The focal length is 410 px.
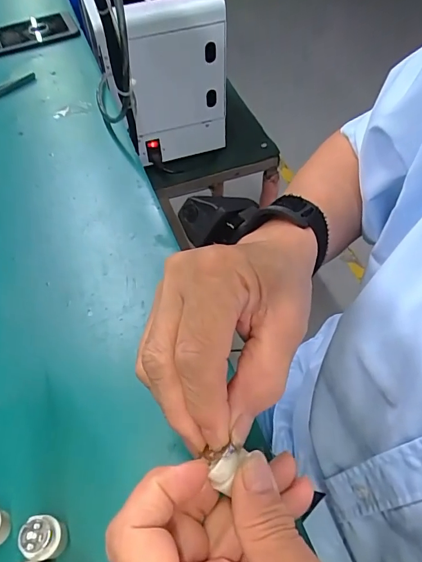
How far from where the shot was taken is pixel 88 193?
409 millimetres

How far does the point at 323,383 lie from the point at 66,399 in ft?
0.628

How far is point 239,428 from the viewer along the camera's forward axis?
18.0 cm

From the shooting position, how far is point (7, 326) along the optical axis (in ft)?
1.042

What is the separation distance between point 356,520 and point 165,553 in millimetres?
204

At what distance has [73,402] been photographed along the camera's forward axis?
28.5cm

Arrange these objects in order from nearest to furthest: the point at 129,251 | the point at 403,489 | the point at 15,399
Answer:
the point at 403,489 < the point at 15,399 < the point at 129,251

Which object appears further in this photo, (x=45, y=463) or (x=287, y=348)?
(x=45, y=463)

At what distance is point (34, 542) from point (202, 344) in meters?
0.150

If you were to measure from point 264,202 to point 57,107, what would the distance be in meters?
0.527

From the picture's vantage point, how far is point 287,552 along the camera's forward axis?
146mm

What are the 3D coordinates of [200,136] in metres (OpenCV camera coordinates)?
(-0.022, -0.291, 0.838)

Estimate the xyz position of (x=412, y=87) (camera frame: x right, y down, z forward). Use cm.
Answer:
(11.5, -11.1, 24.4)

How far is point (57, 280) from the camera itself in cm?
34.3

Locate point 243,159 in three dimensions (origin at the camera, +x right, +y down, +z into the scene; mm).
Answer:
(67, -255, 881)

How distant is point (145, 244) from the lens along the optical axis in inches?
14.34

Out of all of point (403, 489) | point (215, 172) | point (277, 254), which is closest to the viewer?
point (277, 254)

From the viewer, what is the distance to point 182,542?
0.166 meters

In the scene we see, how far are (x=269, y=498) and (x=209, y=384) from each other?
0.053 meters

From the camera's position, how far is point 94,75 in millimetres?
540

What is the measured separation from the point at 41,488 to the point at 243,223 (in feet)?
0.698

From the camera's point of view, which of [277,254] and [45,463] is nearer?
[277,254]
